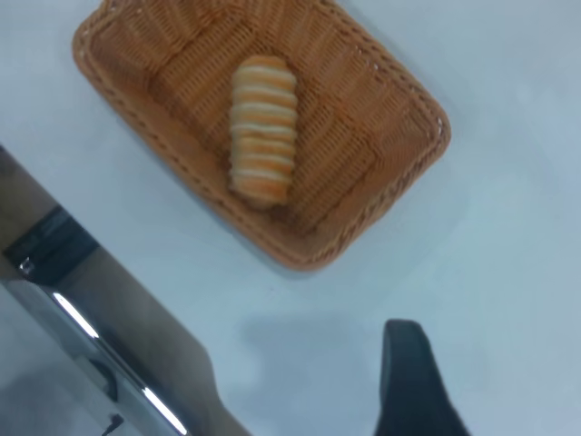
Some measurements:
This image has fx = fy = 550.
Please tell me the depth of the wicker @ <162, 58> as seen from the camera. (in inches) 21.8
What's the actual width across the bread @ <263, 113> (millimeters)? 60
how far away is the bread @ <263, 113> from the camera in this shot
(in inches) 19.9
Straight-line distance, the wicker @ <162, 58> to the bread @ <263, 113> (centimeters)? 13.0
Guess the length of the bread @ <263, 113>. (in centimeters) 14.4
